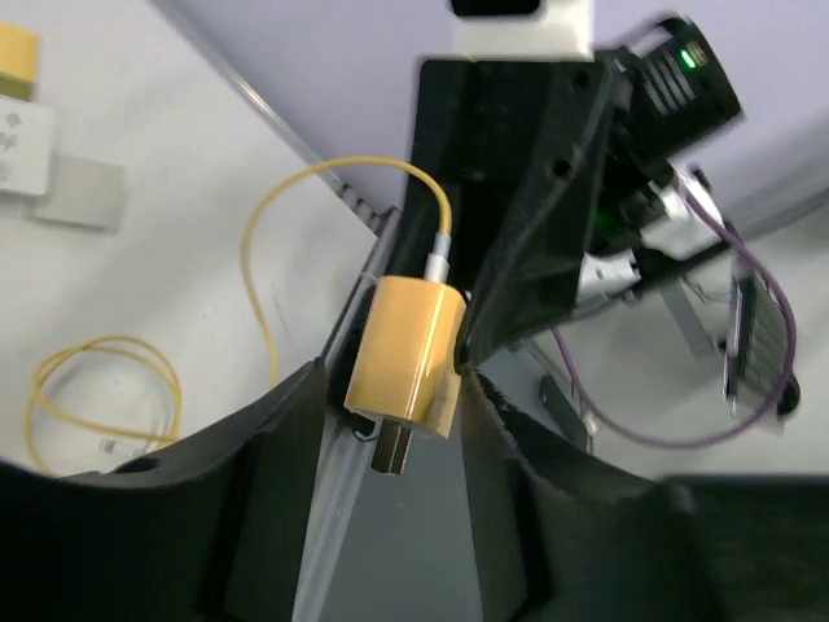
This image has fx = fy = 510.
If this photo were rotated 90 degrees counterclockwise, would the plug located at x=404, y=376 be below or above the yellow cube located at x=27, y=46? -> above
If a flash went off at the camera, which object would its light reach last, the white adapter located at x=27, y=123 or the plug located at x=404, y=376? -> the white adapter
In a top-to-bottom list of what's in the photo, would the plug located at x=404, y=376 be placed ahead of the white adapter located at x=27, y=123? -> no
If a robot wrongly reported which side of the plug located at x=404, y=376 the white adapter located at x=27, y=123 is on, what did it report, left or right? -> right
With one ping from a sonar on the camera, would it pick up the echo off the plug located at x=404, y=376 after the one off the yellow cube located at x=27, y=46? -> no
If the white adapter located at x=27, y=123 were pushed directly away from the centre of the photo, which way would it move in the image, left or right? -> left
